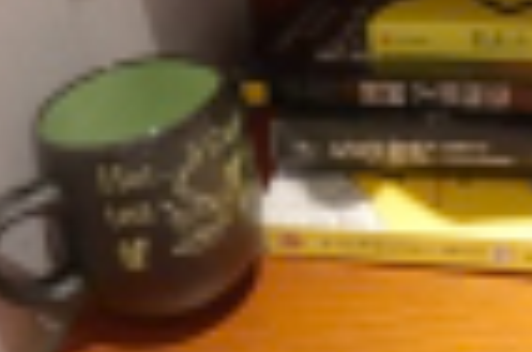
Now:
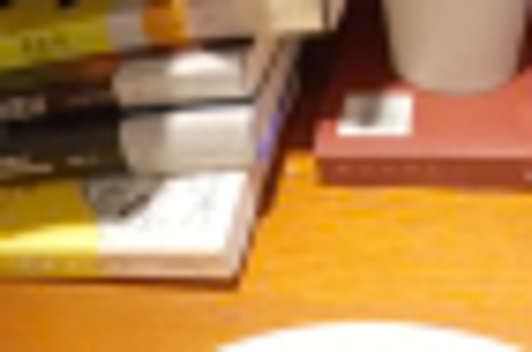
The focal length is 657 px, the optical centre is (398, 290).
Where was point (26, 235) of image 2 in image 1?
[485, 223]
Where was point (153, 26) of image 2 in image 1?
out of view
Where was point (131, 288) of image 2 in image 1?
out of view
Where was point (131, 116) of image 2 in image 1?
out of view
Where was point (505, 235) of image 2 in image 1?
out of view
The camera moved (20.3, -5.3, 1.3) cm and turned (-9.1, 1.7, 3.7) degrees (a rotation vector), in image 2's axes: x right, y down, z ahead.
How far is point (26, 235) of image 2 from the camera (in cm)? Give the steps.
Match in image 1: (485, 223)
Lens distortion: too large to triangulate
Depth ≈ 27.3 cm
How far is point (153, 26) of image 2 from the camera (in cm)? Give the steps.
Match in image 1: out of view, so can't triangulate
Depth ≈ 26.2 cm
